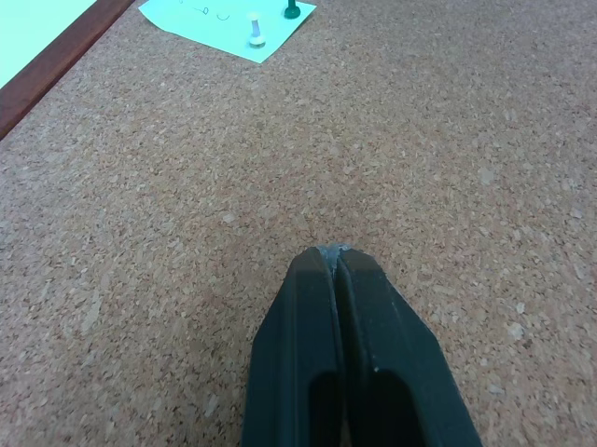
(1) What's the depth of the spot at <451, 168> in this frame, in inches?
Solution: 5.0 in.
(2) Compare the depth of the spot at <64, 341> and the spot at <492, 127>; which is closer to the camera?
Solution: The spot at <64, 341>.
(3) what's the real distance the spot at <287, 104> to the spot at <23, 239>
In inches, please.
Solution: 4.0 in.
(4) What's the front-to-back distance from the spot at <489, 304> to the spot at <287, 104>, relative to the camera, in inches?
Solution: 1.8 in.
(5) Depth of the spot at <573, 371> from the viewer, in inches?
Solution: 3.6 in.
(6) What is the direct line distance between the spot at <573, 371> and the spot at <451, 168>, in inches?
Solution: 2.7 in.
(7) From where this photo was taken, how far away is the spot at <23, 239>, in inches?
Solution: 4.5 in.
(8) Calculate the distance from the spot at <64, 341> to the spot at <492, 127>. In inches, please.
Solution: 6.2 in.
